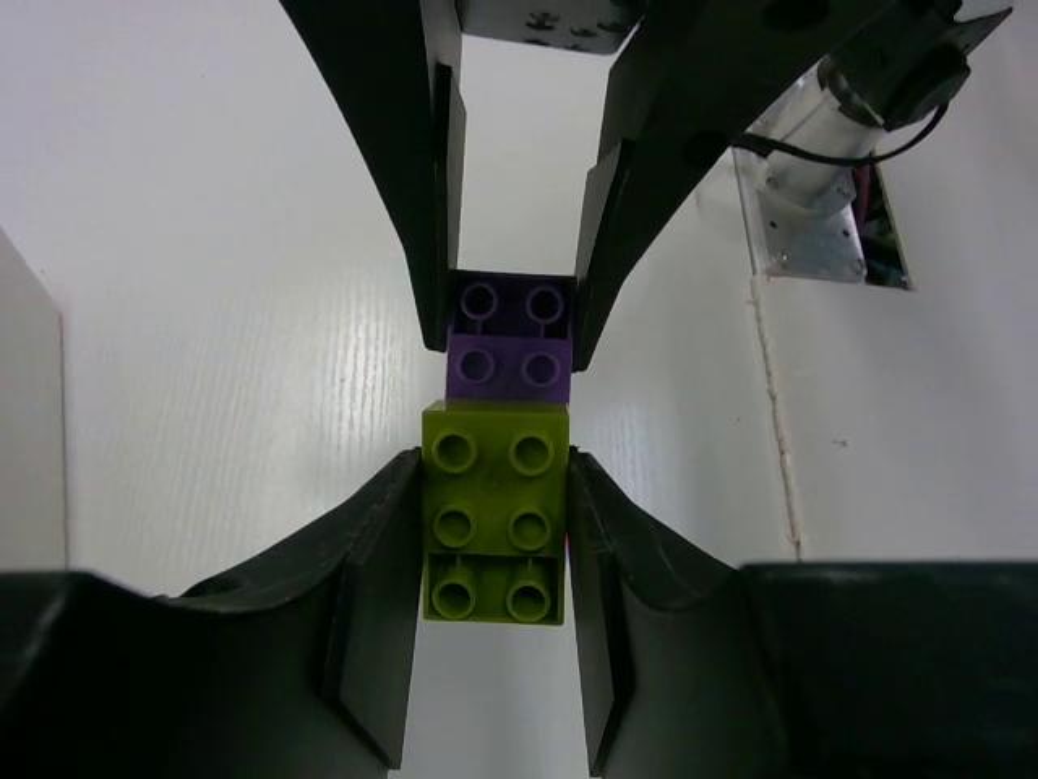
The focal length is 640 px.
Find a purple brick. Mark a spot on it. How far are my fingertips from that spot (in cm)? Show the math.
Where the fingertips would meet: at (496, 469), depth ≈ 14.9 cm
Purple brick: at (488, 365), depth ≈ 15.4 cm
Ahead = object depth - fingertip depth = 15.4 - 14.9 = 0.5 cm
Right of the fingertips ≈ -0.2 cm
Down from the fingertips ≈ -2.4 cm
Straight-line distance = sqrt(ahead^2 + right^2 + down^2) = sqrt(0.5^2 + (-0.2)^2 + (-2.4)^2) = 2.5 cm
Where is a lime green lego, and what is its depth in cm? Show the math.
Position in the image: (495, 458)
Edges: (490, 620), (497, 403)
Apparent span = sqrt((497 - 490)^2 + (620 - 403)^2) = 217 px
Actual span ≈ 4.8 cm
Depth = focal length * actual span / apparent span = 640 * 4.8 / 217 = 14.2 cm
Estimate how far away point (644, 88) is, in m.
0.106
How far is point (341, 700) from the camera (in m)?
0.076
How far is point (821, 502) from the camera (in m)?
0.390
